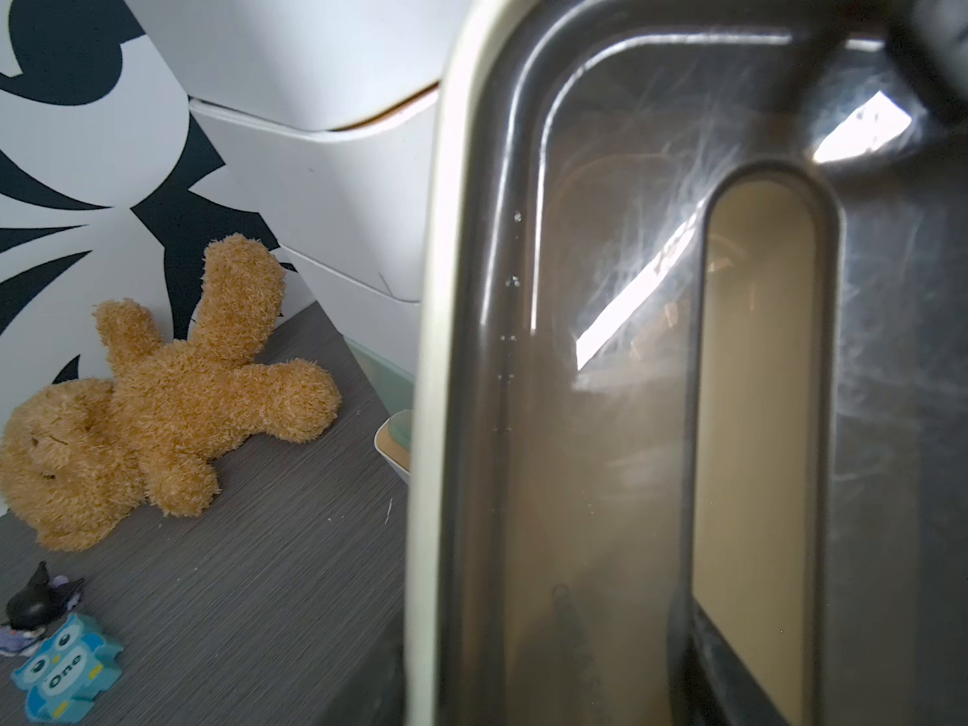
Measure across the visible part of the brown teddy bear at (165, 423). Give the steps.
Real size ~ 21.4 cm
Edges: (100, 305), (209, 503)
Size in pixels = sqrt((209 - 100)**2 + (503 - 305)**2) = 226 px
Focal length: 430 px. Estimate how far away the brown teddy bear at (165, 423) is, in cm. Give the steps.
Distance = focal length * real size / size in pixels = 430 * 21.4 / 226 = 40.7 cm
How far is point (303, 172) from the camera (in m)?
0.147
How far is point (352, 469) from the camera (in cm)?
43.3
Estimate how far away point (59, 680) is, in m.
0.330
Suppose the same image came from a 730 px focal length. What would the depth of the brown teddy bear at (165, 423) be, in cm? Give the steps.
Distance = focal length * real size / size in pixels = 730 * 21.4 / 226 = 69.1 cm
